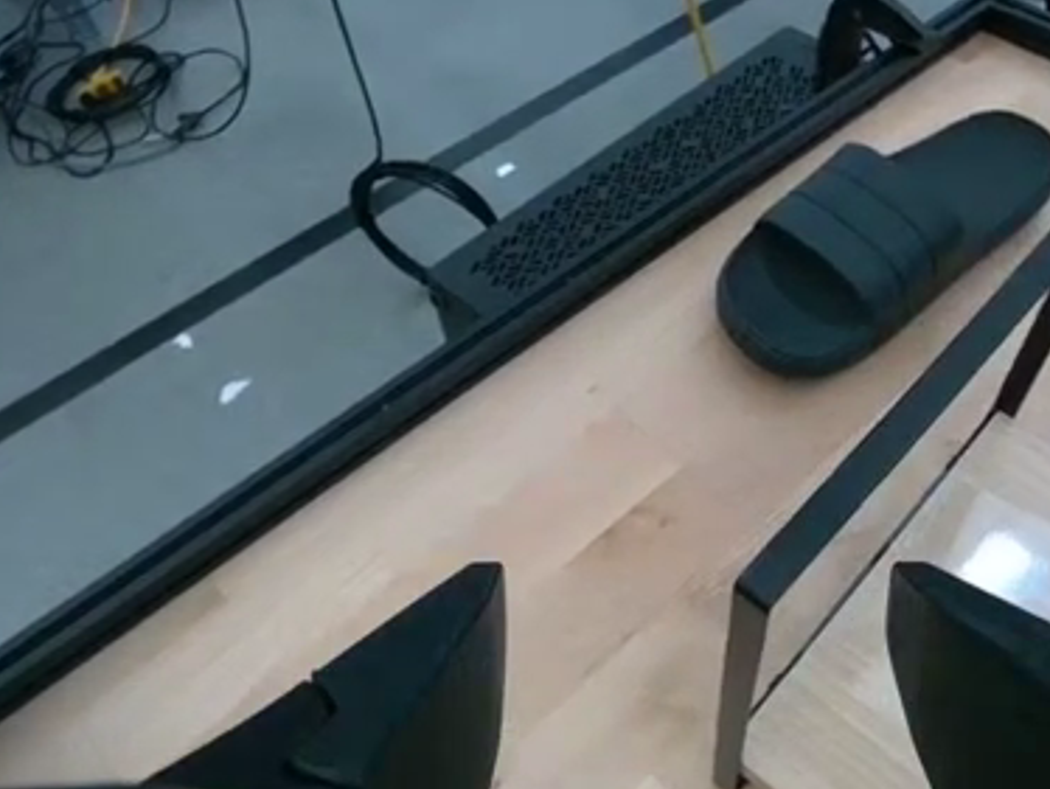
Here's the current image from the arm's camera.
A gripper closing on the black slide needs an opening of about 0.09 m.
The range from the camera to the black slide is 0.45 m.
